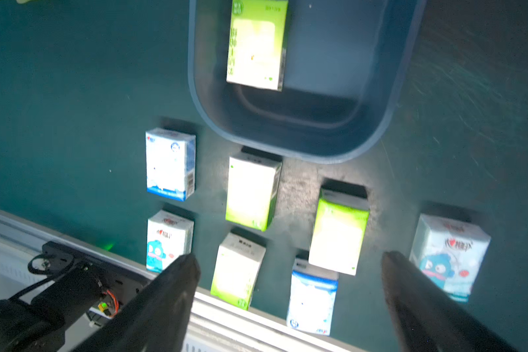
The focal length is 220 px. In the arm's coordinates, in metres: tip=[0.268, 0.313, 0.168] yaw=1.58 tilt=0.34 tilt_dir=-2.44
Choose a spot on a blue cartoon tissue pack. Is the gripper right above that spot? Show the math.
Blue cartoon tissue pack: at (450, 246)
Spot straight below the gripper: (316, 164)
Gap right in the picture ≈ 0.130 m
Gap up in the picture ≈ -0.060 m
Picture right, in the arm's axes = (cos(yaw), sin(yaw)) = (cos(1.58), sin(1.58)) = (-0.009, 1.000)
Picture up, in the arm's axes = (-sin(yaw), cos(yaw)) = (-1.000, -0.009)
Move = gap right · picture right + gap up · picture up = 0.130 · (-0.009, 1.000) + (-0.060) · (-1.000, -0.009) = (0.059, 0.131) m
Goal = tip + move = (0.268, 0.313) + (0.059, 0.131) = (0.327, 0.444) m
Distance to move = √(0.059² + 0.131²) = 0.144 m
Lined up (within 0.02 m)? 0.144 ≥ 0.02, so no
